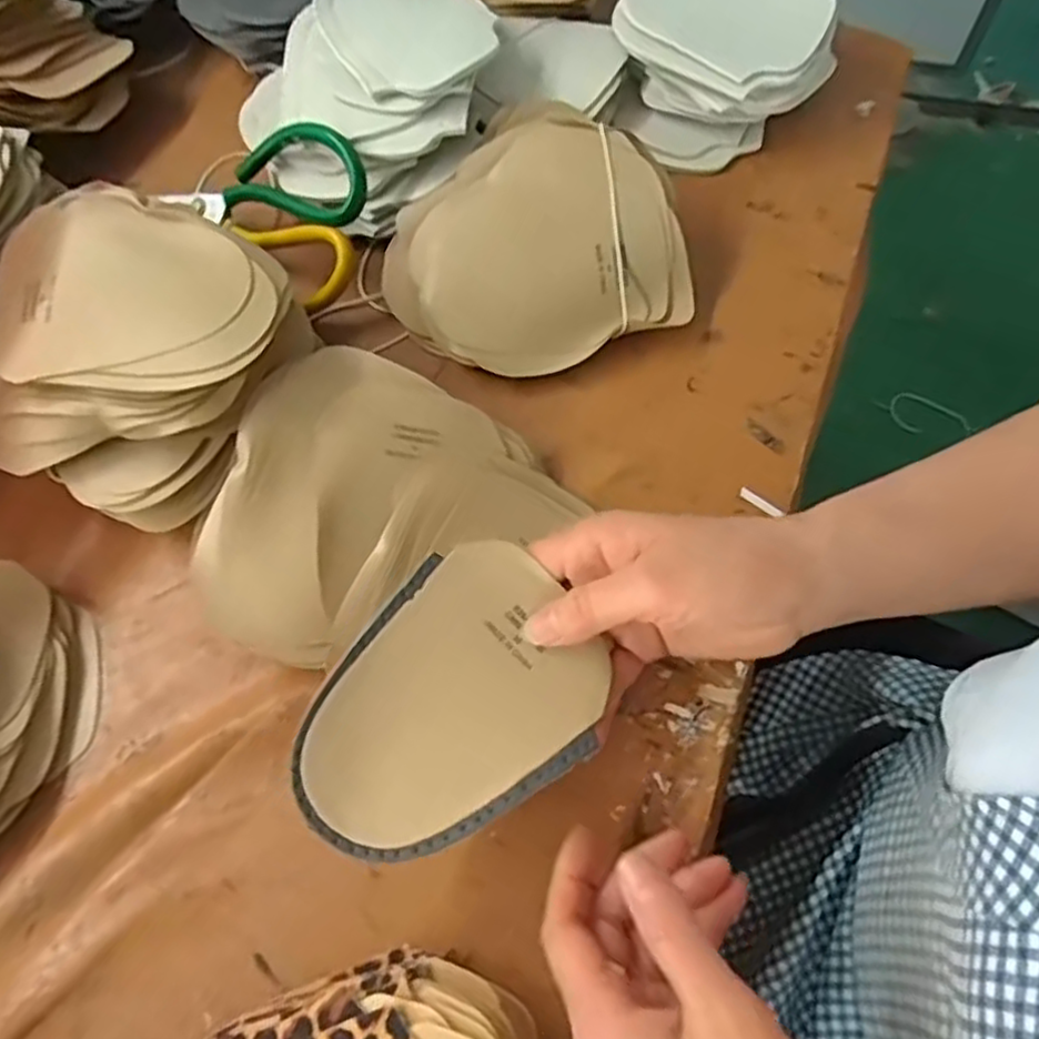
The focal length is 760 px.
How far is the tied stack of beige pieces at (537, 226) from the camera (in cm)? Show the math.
Endpoints: (382, 263), (690, 263)
Actual size ≈ 17.4 cm
Size in the image = 690 − 382 = 308 px
Distance = focal length × actual size / size in the image = 760 × 17.4 / 308 = 42.9 cm
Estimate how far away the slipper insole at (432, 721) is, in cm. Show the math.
Endpoints: (295, 800), (561, 587)
Actual size ≈ 14.1 cm
Size in the image = √((561 − 295)² + (800 − 587)²) = 341 px
Distance = focal length × actual size / size in the image = 760 × 14.1 / 341 = 31.4 cm
